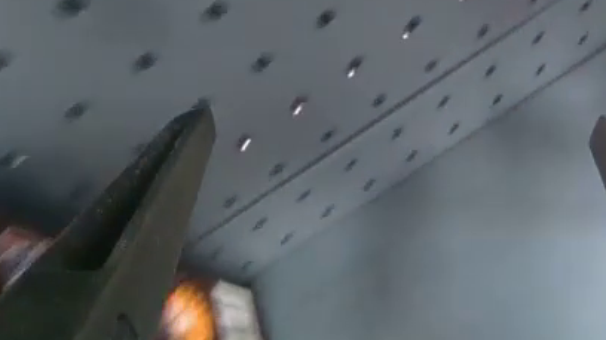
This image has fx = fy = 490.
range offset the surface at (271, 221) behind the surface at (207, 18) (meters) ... 0.094
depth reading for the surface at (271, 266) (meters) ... 0.263
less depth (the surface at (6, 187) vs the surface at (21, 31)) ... surface at (21, 31)
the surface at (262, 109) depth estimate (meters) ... 0.176
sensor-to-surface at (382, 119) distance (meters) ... 0.203
